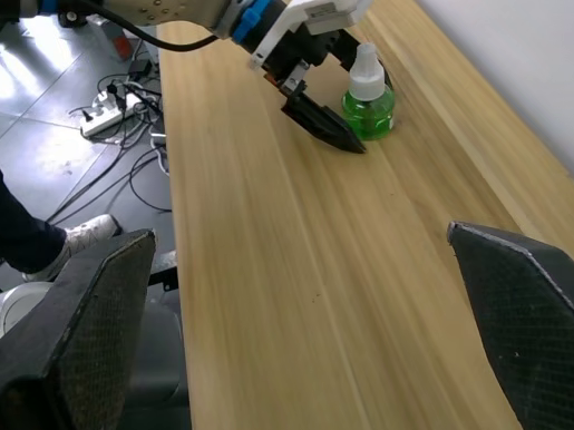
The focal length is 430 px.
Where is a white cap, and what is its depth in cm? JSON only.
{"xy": [368, 85], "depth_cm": 34.1}
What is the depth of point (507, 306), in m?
0.08
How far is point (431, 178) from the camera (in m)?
0.32
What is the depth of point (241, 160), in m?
0.37
